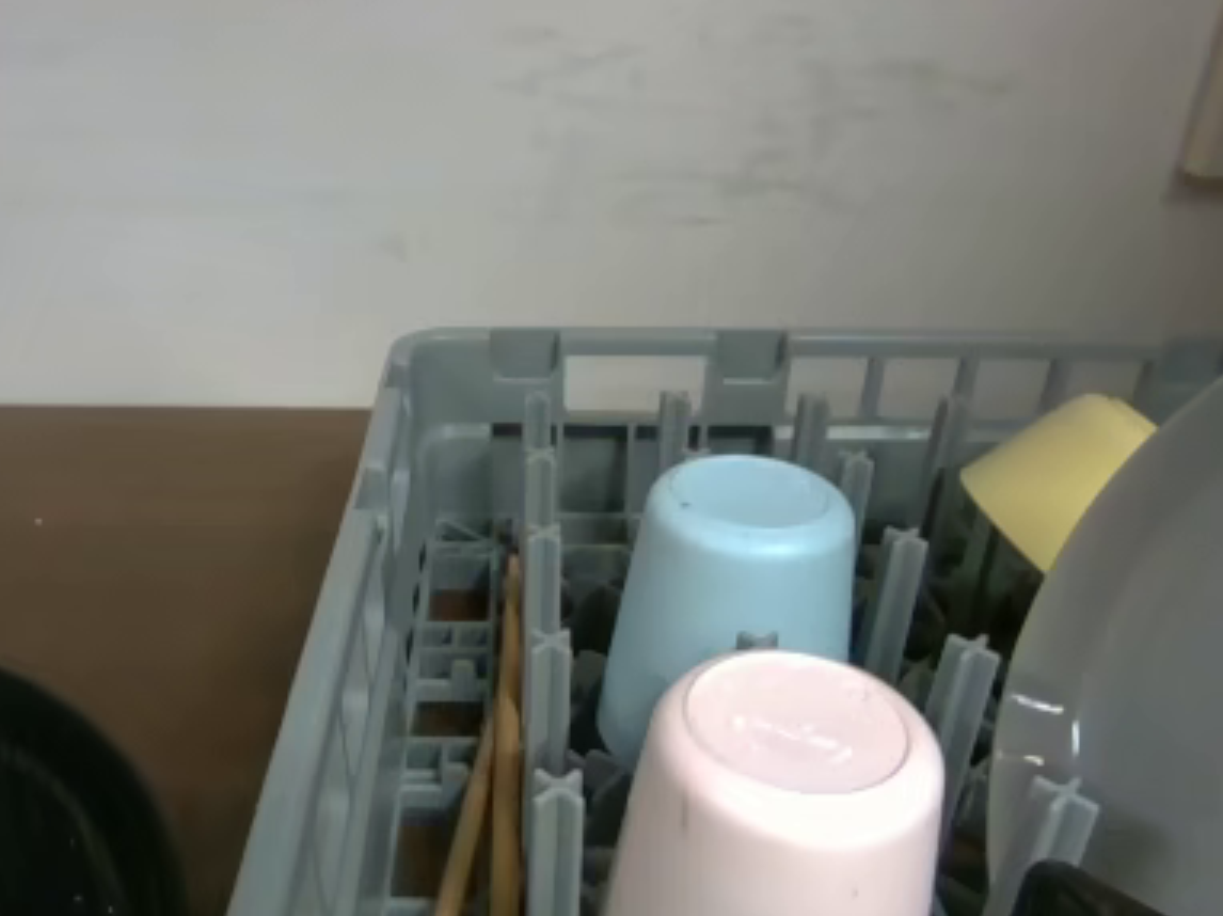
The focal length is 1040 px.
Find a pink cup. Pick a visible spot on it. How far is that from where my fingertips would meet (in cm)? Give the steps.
Where the fingertips would meet: at (481, 911), depth ~ 9.5 cm
Pink cup: at (782, 831), depth ~ 19.2 cm
Ahead = object depth - fingertip depth = 19.2 - 9.5 = 9.7 cm
Right of the fingertips ~ 5.5 cm
Down from the fingertips ~ 2.1 cm
Total distance = sqrt(ahead**2 + right**2 + down**2) = sqrt(9.7**2 + 5.5**2 + 2.1**2) = 11.3 cm
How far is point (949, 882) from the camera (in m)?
0.291
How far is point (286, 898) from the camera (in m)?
0.188
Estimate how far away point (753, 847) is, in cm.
19.3
